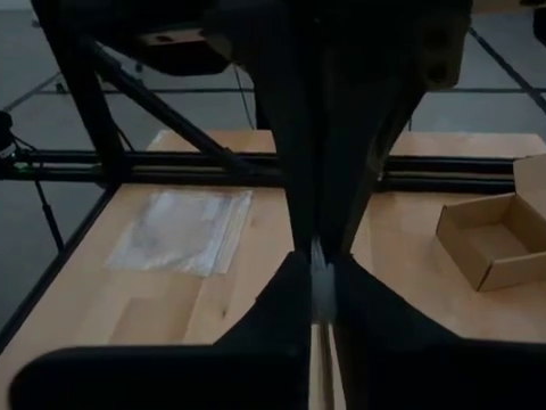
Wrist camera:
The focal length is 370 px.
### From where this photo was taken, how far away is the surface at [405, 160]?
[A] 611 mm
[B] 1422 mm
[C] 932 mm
[A]

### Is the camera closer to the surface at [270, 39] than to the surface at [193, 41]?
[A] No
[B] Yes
[B]

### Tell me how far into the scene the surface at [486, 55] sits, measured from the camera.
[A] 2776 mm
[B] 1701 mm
[A]

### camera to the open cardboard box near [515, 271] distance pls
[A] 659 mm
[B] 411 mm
[B]

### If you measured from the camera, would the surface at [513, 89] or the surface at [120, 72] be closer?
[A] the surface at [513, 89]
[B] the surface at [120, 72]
[B]

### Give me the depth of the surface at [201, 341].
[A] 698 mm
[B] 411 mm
[B]

